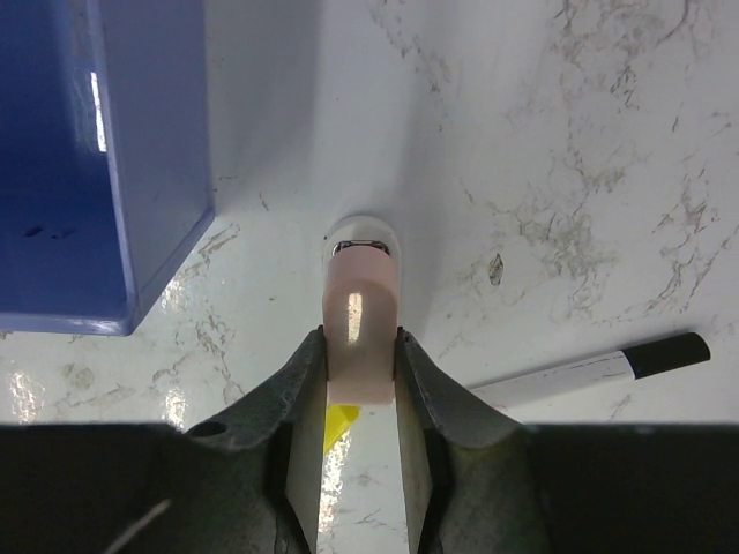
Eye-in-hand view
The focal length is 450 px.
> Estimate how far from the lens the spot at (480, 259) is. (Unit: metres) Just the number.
0.167
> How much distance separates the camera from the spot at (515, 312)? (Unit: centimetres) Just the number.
17.7
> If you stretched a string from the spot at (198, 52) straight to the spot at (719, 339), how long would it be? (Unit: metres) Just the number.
0.222
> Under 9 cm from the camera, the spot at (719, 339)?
no
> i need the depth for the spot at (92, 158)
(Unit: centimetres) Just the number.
14.4
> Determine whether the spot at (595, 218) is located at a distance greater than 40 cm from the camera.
no
